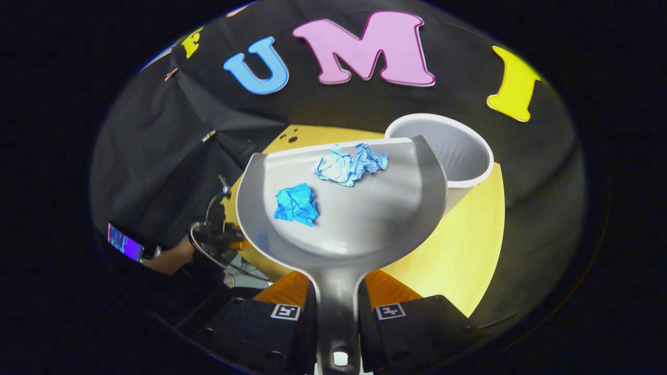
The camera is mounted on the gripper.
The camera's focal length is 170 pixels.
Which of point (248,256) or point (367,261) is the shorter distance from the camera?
point (367,261)
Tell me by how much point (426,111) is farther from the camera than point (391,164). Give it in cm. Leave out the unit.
22.7
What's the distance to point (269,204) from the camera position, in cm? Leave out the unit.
18.0
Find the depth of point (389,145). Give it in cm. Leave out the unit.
17.8
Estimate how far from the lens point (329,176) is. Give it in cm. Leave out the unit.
17.8
